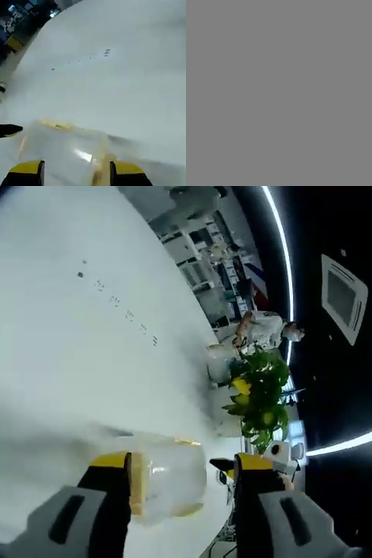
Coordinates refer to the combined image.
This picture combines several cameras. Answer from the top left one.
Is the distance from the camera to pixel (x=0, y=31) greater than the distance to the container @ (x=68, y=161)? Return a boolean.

True

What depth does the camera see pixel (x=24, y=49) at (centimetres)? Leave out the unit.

402.4

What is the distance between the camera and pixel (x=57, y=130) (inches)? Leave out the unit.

11.6

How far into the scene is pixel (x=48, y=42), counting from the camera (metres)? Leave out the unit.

0.639

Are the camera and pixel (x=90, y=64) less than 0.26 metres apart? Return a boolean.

False

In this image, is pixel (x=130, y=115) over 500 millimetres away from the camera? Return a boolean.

False

